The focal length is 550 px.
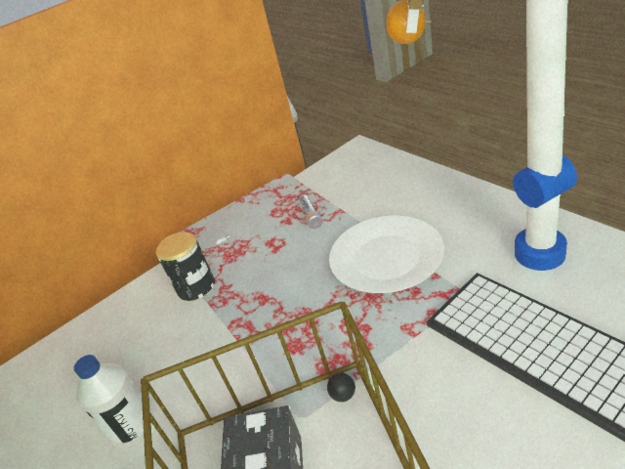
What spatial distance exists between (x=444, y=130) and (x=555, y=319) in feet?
6.69

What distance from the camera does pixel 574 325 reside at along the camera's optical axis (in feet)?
2.50

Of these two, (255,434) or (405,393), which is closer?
(255,434)

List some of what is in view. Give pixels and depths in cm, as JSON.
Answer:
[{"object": "ball", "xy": [341, 387], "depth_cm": 74.5}, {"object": "plate", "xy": [387, 254], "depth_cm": 97.7}, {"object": "bolt", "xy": [311, 214], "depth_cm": 107.3}, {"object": "bottle", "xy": [110, 401], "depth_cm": 72.6}]

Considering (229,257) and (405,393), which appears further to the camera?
(229,257)

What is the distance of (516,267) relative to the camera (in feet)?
2.94

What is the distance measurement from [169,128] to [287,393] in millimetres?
797

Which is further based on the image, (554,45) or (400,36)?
(400,36)

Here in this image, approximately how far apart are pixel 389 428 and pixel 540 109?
18.31 inches

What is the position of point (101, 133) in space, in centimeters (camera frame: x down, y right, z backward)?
(-22.9, -47.9, -123.4)

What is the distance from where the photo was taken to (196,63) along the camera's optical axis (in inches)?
51.83

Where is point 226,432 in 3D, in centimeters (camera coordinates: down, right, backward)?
(24.7, -10.8, -68.2)

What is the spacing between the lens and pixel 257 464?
639 millimetres

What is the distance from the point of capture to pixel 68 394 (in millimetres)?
891

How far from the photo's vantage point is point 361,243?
1013 millimetres

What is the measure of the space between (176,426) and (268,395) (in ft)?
0.44

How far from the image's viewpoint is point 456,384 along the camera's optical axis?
2.471 ft

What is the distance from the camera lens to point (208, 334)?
927mm
